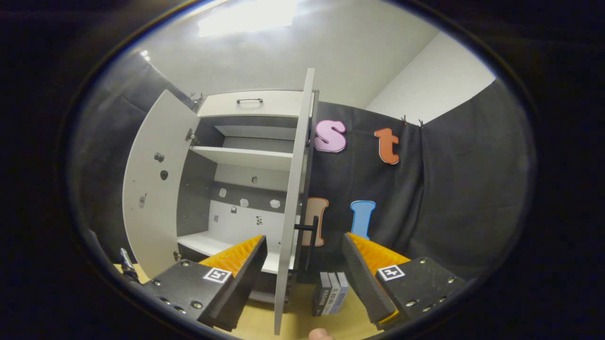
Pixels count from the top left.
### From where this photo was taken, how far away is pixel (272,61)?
About 50.8 inches from the camera.

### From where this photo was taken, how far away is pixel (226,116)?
About 20.3 inches from the camera.

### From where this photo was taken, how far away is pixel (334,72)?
About 57.4 inches from the camera.

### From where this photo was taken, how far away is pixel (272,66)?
About 54.3 inches from the camera.

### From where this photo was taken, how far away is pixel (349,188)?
About 31.0 inches from the camera.

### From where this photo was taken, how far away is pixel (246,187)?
About 29.7 inches from the camera.

